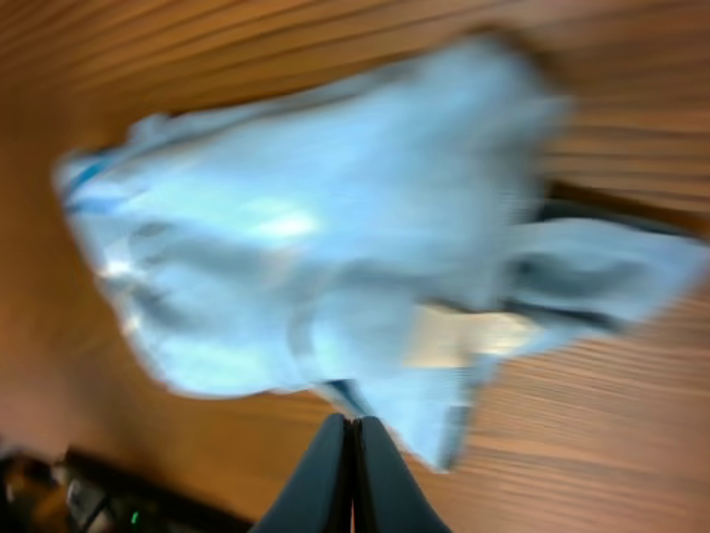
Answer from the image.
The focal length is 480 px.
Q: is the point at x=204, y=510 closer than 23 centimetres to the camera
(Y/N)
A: N.
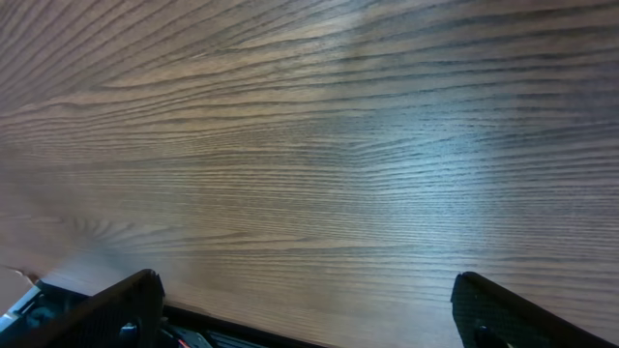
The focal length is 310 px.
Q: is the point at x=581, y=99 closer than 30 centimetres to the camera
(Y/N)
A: Y.
